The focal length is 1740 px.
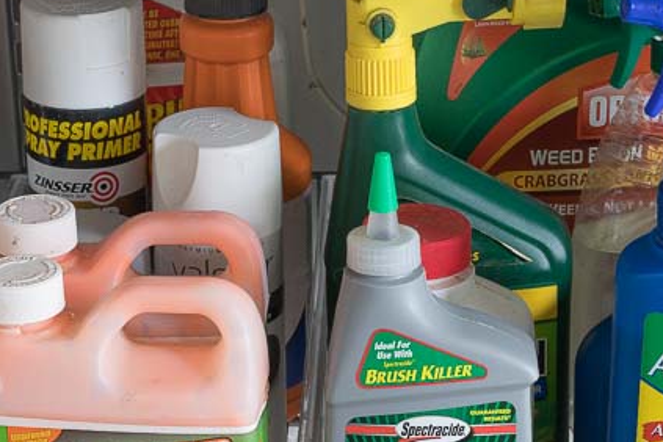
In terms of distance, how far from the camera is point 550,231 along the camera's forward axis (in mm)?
1018

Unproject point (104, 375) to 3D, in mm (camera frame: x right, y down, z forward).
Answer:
(-109, 74, 838)

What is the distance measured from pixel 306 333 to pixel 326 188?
0.17m

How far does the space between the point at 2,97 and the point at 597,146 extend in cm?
43

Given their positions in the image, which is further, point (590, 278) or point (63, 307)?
point (590, 278)

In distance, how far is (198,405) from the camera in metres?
0.84

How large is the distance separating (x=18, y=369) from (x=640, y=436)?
0.31 m

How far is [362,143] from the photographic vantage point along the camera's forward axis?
3.31 ft

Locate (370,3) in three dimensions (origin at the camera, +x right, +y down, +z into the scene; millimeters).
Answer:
(22, -122, 975)

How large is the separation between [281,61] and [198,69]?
9 centimetres

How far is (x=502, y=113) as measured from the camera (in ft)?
3.73

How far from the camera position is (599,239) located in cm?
105

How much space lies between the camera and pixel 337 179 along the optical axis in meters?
1.03

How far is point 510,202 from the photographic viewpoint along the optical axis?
1.02 m

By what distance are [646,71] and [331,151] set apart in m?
0.28

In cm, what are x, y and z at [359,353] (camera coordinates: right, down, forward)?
(1, 7, 86)

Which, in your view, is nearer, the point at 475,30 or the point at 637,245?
the point at 637,245

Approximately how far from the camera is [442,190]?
1.01 meters

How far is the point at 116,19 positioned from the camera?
3.32 ft

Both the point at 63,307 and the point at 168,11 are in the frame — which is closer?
the point at 63,307

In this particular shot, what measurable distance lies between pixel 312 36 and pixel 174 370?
44 centimetres
